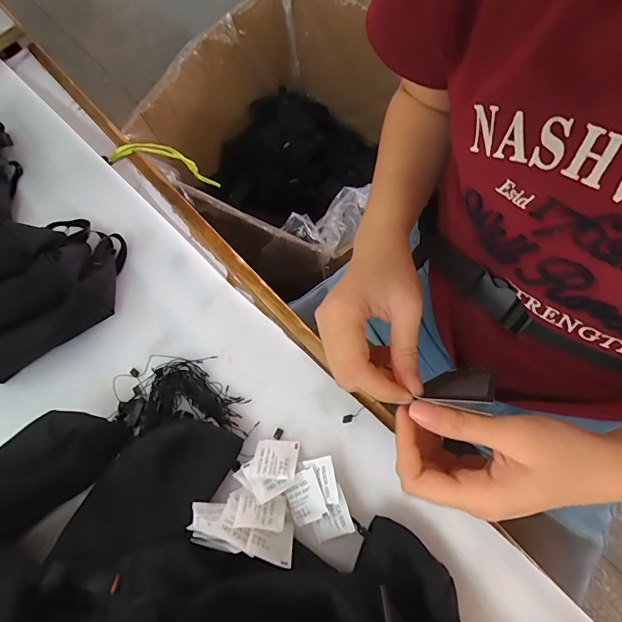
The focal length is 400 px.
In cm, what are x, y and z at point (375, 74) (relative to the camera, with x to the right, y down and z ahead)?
(18.8, -68.5, 114.9)

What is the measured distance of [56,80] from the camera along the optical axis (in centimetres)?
58.5

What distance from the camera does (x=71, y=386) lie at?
1.432ft

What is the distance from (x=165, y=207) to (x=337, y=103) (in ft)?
2.85

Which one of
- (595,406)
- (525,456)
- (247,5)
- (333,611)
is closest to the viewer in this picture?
(525,456)

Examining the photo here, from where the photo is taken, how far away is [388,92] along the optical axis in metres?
1.16

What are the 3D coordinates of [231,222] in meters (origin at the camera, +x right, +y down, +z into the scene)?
(-0.136, -0.152, 0.679)

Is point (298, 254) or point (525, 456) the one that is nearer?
point (525, 456)

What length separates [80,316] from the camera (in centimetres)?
42.8

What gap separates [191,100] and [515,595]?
1026 millimetres

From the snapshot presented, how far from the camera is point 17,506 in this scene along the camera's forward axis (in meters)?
0.34

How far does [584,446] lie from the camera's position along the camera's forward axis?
8.61 inches

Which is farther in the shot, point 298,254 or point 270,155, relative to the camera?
point 270,155

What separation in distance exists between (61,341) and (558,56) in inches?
19.26

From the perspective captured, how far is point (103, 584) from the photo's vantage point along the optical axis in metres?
0.32

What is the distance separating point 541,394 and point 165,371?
1.176ft

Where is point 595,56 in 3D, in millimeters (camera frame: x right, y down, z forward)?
(139, -124, 193)

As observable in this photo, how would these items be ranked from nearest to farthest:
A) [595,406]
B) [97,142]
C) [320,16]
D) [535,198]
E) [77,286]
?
[535,198] → [595,406] → [77,286] → [97,142] → [320,16]

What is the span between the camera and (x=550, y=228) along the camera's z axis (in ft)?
0.79

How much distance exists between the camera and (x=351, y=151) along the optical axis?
1.14 meters

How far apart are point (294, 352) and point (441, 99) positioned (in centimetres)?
28.1

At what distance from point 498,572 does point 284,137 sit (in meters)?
1.01

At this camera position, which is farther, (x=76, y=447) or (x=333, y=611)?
(x=76, y=447)
